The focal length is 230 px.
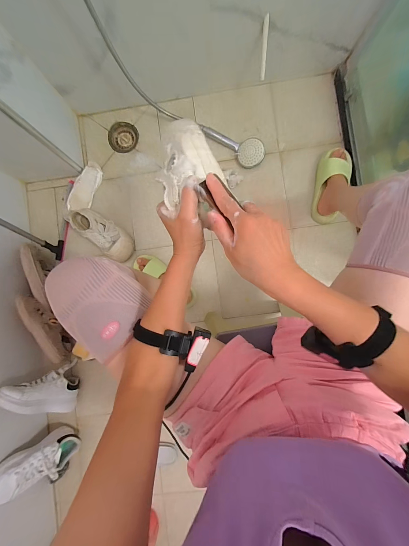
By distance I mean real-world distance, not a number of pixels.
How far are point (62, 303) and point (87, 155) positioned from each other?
78.0 cm

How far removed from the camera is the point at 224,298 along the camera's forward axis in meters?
0.832

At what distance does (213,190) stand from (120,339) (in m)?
0.270

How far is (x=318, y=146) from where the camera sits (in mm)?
831

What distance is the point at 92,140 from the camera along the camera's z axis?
899 mm

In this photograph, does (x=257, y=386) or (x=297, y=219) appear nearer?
(x=257, y=386)

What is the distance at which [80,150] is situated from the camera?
89.6 cm

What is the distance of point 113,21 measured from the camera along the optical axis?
23.93 inches

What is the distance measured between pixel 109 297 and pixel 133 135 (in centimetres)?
81.6

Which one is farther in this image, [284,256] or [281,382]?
[281,382]

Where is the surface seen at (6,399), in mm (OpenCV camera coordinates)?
(-553, 354, 635)

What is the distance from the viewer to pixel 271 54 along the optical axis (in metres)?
0.731

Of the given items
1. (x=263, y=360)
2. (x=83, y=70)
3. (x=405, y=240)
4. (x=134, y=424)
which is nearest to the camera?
(x=134, y=424)

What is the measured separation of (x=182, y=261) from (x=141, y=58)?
0.744m

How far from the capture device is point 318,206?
0.805m

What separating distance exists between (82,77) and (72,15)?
0.157 metres

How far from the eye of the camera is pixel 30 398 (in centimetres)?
67.4

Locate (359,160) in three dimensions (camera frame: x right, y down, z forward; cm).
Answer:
(53.0, -38.3, 77.8)

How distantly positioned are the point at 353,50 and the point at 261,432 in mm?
1136

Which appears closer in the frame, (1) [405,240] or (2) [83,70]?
(1) [405,240]

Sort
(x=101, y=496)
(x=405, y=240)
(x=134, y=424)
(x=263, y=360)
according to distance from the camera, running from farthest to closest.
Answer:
(x=263, y=360), (x=405, y=240), (x=134, y=424), (x=101, y=496)

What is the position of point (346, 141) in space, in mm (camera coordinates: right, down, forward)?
(507, -468, 810)

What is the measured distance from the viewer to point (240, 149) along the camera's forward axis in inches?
32.49
